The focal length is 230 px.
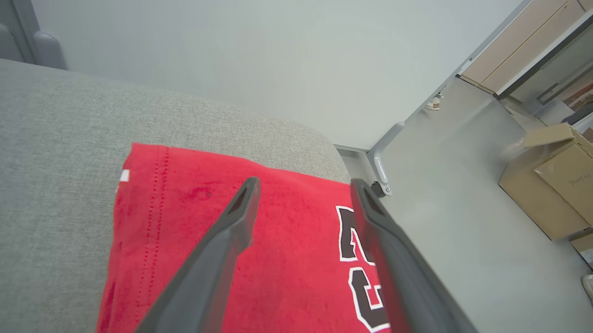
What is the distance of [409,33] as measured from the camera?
54.9 cm

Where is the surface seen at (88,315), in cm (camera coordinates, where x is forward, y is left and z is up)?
(12.9, 12.3, -8.9)

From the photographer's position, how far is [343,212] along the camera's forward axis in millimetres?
188

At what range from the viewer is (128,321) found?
10.6cm

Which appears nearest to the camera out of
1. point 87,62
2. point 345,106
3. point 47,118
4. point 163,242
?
point 163,242

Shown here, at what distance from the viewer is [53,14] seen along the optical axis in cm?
38.6

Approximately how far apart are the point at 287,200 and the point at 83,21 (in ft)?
1.800

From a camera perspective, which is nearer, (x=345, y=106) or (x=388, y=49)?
(x=388, y=49)

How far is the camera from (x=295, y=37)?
509 mm

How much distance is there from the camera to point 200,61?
512 millimetres

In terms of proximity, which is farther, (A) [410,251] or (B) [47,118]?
(B) [47,118]

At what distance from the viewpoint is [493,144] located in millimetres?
1868

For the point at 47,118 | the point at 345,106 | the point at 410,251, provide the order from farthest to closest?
the point at 345,106
the point at 47,118
the point at 410,251

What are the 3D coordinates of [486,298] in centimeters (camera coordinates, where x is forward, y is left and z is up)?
(85.5, -73.1, -51.1)

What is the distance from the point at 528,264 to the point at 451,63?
3.744 ft

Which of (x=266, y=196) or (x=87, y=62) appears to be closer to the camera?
(x=266, y=196)

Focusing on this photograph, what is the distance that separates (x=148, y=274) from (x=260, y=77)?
531 millimetres

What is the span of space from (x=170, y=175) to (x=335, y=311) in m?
0.135

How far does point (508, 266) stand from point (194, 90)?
1455mm

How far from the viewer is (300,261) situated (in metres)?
0.155

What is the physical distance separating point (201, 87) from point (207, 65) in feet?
0.199

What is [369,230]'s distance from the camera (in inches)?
3.26

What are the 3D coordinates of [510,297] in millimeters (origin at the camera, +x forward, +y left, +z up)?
(896, -874, -538)
